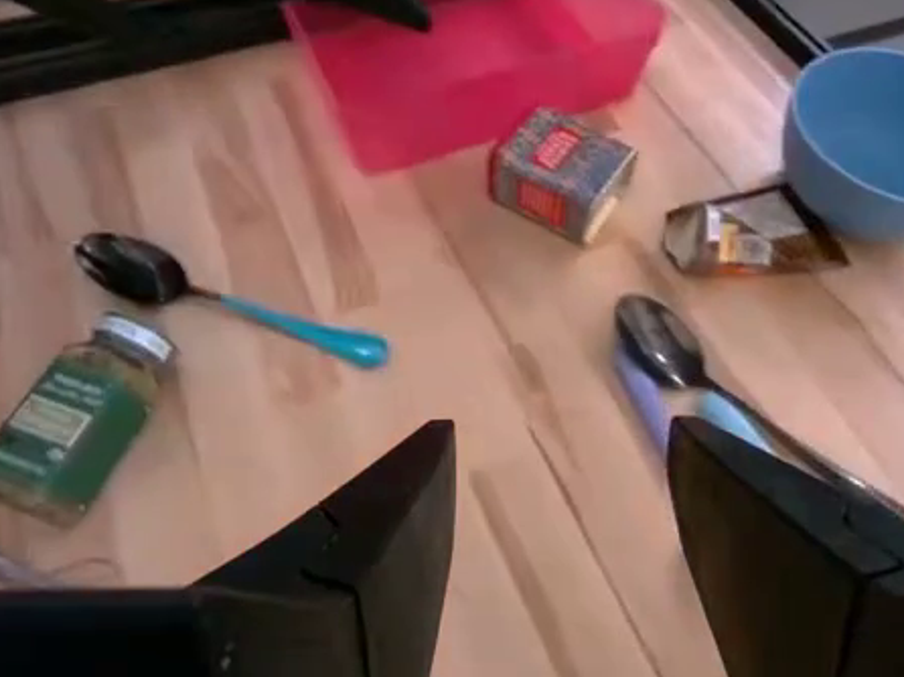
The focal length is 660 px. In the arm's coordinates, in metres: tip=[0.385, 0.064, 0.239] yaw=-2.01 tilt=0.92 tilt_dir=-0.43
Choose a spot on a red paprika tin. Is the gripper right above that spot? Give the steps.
Red paprika tin: pixel (560, 175)
Where the gripper would land: (542, 651)
Offset right in the image ≈ 0.016 m
Offset up in the image ≈ 0.274 m
Image right, in the arm's axes = (cos(yaw), sin(yaw)) = (cos(-2.01), sin(-2.01)) = (-0.425, -0.905)
Image up, in the arm's axes = (-sin(yaw), cos(yaw)) = (0.905, -0.425)
Move = offset right × image right + offset up × image up = 0.016 × (-0.425, -0.905) + 0.274 × (0.905, -0.425) = (0.241, -0.131) m
New position = tip + move = (0.385, 0.064) + (0.241, -0.131) = (0.626, -0.067) m
Distance to move = √(0.241² + (-0.131)²) = 0.274 m
Lined up (within 0.02 m)? 0.274 ≥ 0.02, so no
